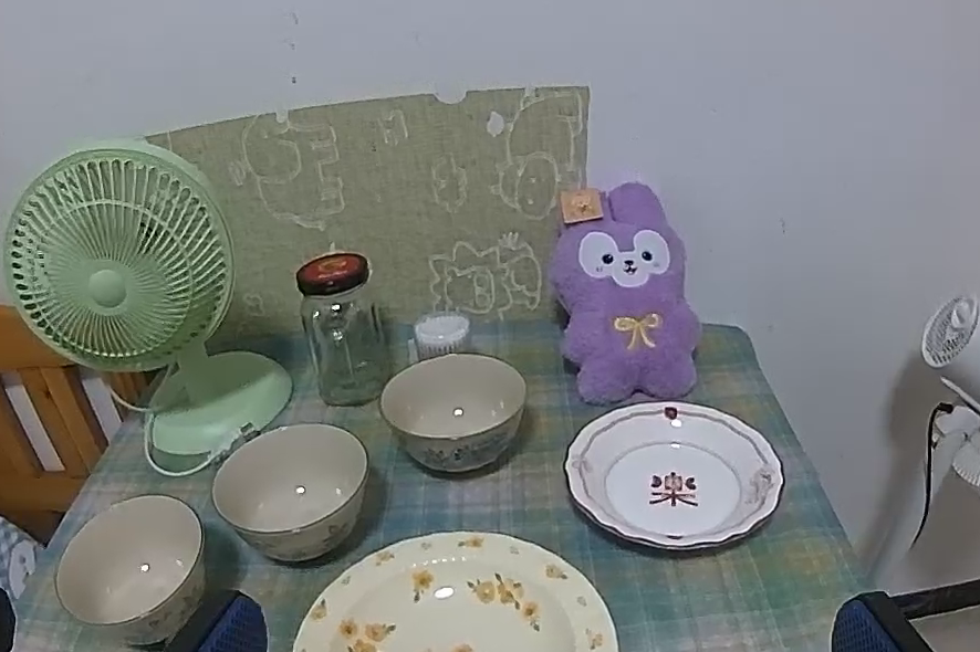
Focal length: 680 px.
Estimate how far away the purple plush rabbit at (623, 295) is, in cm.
66.4
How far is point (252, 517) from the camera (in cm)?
49.7
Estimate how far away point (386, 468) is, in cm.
59.8
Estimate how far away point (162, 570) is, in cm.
45.3
